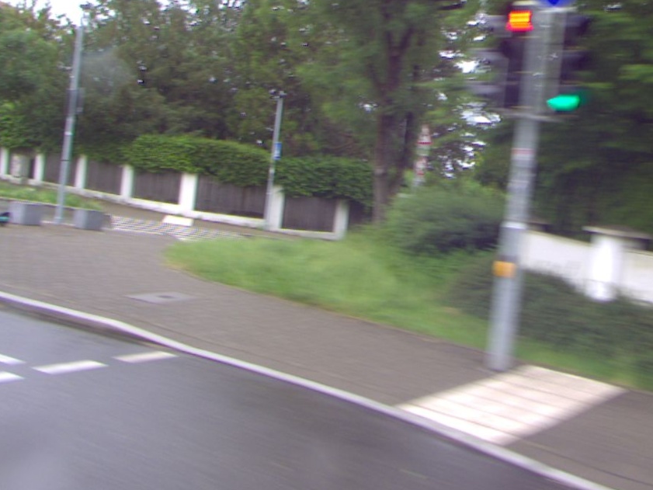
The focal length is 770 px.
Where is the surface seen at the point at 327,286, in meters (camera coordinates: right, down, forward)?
(0.04, 0.53, 10.22)

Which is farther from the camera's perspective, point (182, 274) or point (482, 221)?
point (482, 221)

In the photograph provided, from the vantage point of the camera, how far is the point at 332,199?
30877mm

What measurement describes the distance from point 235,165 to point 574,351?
900 inches

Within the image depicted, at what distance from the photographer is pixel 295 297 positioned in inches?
376

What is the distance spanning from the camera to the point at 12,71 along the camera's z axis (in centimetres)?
2923

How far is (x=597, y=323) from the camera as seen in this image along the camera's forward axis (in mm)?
7879

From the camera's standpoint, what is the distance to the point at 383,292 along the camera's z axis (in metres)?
9.52

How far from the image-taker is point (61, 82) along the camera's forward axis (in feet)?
97.8

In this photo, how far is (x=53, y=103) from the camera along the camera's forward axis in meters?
31.3

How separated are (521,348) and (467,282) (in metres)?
2.94

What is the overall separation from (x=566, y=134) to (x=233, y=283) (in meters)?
4.97

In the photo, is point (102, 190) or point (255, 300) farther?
point (102, 190)

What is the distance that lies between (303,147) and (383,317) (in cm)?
2204

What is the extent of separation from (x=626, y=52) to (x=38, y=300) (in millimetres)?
6560

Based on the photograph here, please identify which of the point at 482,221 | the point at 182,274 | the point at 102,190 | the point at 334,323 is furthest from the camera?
the point at 102,190

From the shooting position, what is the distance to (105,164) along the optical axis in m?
32.5

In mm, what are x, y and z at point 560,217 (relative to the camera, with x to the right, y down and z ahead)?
(3290, -360, 10431)

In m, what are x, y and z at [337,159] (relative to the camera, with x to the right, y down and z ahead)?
(0.49, -3.34, 31.47)

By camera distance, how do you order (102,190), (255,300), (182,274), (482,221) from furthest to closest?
(102,190) > (482,221) > (182,274) > (255,300)

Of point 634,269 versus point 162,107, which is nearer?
point 634,269

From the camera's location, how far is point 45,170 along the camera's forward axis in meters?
35.2

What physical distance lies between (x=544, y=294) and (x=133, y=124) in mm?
24635
